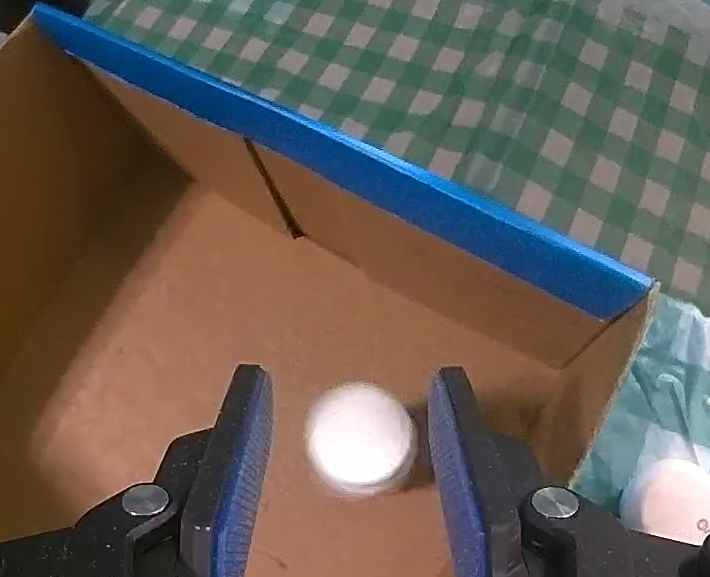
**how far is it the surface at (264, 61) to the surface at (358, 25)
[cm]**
~12.8 centimeters

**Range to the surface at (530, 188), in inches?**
~23.9 inches

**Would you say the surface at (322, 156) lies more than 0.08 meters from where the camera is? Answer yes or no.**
yes

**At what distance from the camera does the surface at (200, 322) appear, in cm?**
~26.0 centimeters

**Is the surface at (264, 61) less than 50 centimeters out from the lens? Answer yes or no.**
no

